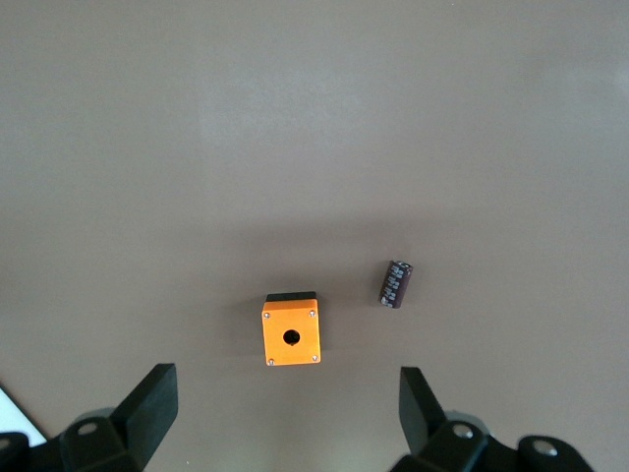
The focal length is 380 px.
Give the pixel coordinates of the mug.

not in this picture

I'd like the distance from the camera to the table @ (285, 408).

around 584 millimetres

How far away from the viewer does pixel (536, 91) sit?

around 495 millimetres

